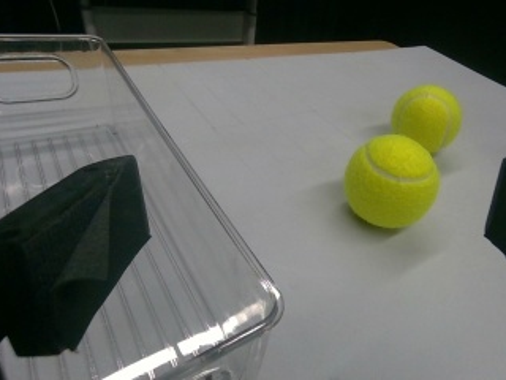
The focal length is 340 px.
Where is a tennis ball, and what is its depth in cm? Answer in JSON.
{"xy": [392, 176], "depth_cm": 22.1}
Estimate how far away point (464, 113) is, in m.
0.468
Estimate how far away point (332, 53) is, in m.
0.600
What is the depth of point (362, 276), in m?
0.221
